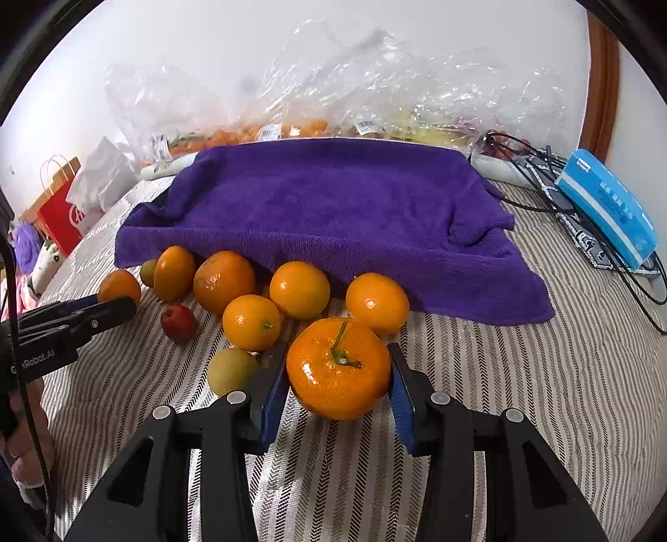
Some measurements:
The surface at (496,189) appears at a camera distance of 0.24 metres.
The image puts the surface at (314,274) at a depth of 0.14 metres.
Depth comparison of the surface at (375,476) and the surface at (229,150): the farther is the surface at (229,150).
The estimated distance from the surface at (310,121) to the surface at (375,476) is 0.45 metres.
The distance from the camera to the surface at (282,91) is 0.34 metres.
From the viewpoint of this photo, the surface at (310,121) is 0.36 metres away.
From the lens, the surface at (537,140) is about 0.32 metres away.
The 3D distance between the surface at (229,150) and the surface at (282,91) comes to 0.16 metres.
